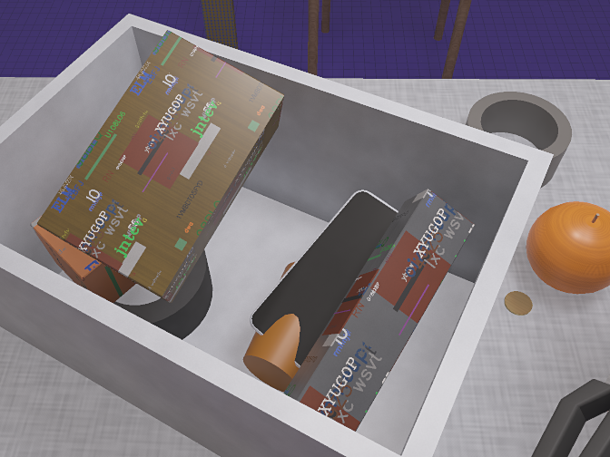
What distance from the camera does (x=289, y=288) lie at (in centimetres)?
48.7

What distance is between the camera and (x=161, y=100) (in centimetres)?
41.1

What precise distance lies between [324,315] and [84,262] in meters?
0.185

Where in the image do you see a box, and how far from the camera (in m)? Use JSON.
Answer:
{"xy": [380, 310], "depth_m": 0.419}

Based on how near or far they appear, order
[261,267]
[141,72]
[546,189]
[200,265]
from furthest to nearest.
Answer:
[546,189]
[261,267]
[200,265]
[141,72]

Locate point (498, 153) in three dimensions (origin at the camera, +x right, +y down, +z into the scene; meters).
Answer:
(0.139, -0.054, 0.447)

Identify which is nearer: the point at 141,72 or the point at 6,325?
the point at 141,72

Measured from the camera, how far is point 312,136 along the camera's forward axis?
529 millimetres

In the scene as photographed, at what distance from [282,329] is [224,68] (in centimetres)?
20.1

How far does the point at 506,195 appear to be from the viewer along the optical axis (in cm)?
47.3

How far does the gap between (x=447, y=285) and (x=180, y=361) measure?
30.5 centimetres

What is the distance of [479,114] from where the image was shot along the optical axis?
642 millimetres

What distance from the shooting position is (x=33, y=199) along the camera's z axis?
0.504 metres

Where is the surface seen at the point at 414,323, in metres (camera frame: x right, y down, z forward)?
(0.075, 0.065, 0.425)

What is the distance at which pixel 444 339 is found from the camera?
0.539 m

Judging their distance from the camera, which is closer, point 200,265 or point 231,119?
point 231,119

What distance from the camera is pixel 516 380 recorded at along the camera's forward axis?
52.1cm

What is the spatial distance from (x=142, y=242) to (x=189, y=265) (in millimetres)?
46

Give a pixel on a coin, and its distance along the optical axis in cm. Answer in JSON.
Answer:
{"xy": [518, 303], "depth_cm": 56.3}
